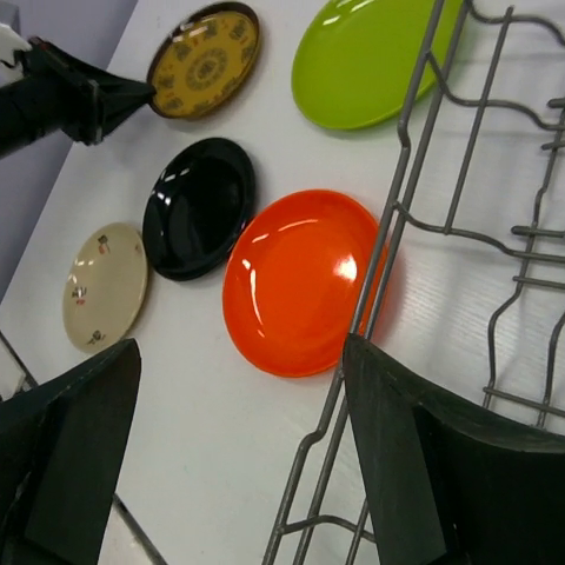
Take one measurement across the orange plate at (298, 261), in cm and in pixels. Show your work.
Actual size ≈ 14.9 cm
Edges: (266, 370), (320, 190)
Size in the image = √((320 - 266)² + (370 - 190)²) = 188 px
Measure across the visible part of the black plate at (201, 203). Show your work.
Actual size ≈ 14.7 cm
Edges: (159, 273), (237, 144)
Size in the image = √((237 - 159)² + (273 - 144)²) = 151 px
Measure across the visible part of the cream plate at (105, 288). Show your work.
Actual size ≈ 15.1 cm
Edges: (84, 351), (126, 225)
Size in the image = √((126 - 84)² + (351 - 225)²) = 133 px
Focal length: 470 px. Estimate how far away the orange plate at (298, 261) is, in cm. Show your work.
Depth = focal length · actual size / size in the image = 470 · 14.9 / 188 = 37.2 cm
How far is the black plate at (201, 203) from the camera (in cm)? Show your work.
Depth = focal length · actual size / size in the image = 470 · 14.7 / 151 = 45.8 cm
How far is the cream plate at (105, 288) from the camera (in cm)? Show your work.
Depth = focal length · actual size / size in the image = 470 · 15.1 / 133 = 53.4 cm
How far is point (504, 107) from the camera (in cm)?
31.2
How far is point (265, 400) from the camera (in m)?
0.375
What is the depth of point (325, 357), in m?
0.339
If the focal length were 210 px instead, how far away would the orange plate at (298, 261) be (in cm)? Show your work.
Depth = focal length · actual size / size in the image = 210 · 14.9 / 188 = 16.6 cm
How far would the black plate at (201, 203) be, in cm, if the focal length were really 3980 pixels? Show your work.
Depth = focal length · actual size / size in the image = 3980 · 14.7 / 151 = 387.5 cm
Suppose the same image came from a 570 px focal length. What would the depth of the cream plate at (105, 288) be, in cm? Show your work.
Depth = focal length · actual size / size in the image = 570 · 15.1 / 133 = 64.7 cm
